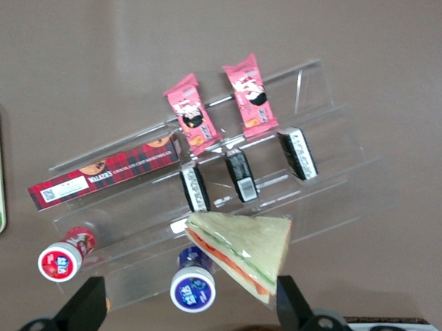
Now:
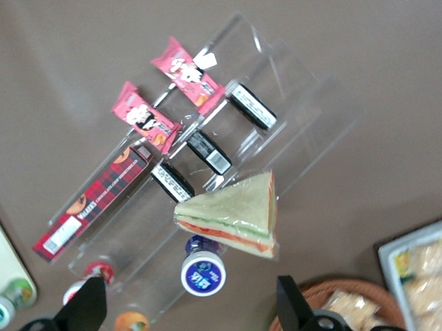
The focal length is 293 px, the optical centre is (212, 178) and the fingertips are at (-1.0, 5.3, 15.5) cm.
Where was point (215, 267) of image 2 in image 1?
[208, 288]
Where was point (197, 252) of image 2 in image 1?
[196, 266]
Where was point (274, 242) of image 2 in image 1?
[275, 291]
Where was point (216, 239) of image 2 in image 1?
[216, 260]
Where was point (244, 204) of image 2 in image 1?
[260, 242]
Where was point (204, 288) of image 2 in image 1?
[189, 304]
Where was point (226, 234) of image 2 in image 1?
[230, 261]
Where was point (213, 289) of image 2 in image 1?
[195, 308]
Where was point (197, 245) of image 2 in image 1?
[194, 258]
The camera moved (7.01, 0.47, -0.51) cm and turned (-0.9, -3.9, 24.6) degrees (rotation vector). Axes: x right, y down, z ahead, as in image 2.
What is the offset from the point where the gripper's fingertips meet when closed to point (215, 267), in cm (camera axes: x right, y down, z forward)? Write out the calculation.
In image 1: (208, 288)
Lens distortion: small
With the camera's turn undone = (208, 288) rotated by (0.9, 3.9, -24.6) degrees = (273, 271)
Shift in x = 273 - 215 = 58 px
Pixels from centre = 273 - 212 = 61 px
Depth = (focal length · move right - pixels from centre · move ahead) / shift = (293 · 7.01 - 61 · (-0.51)) / 58 = (2053.93 - (-31.11)) / 58 = 2085.04 / 58 = 35.9 cm
Right of the camera = (x - centre x) · depth / focal length = (215 - 212) · 35.9 / 293 = 0.4 cm
Down from the camera = (y - centre y) · depth / focal length = (267 - 178) · 35.9 / 293 = 10.9 cm
From the fingertips = (right, down, depth) - fingertips = (0.4, 10.9, 35.9) - (-1.0, 5.3, 15.5) = (1.4, 5.6, 20.4) cm
Between the fingers? no
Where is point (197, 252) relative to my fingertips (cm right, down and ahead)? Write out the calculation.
In image 1: (196, 266)
Lens distortion: small
With the camera's turn undone = (196, 266) rotated by (0.9, 3.9, -24.6) degrees = (252, 256)
Shift in x = 252 - 197 = 55 px
Pixels from centre = 252 - 212 = 40 px
Depth = (focal length · move right - pixels from centre · move ahead) / shift = (293 · 7.01 - 40 · (-0.51)) / 55 = (2053.93 - (-20.4)) / 55 = 2074.33 / 55 = 37.7 cm
Right of the camera = (x - centre x) · depth / focal length = (197 - 212) · 37.7 / 293 = -1.9 cm
Down from the camera = (y - centre y) · depth / focal length = (252 - 178) · 37.7 / 293 = 9.5 cm
From the fingertips = (right, down, depth) - fingertips = (-1.9, 9.5, 37.7) - (-1.0, 5.3, 15.5) = (-0.9, 4.2, 22.2) cm
Between the fingers? no
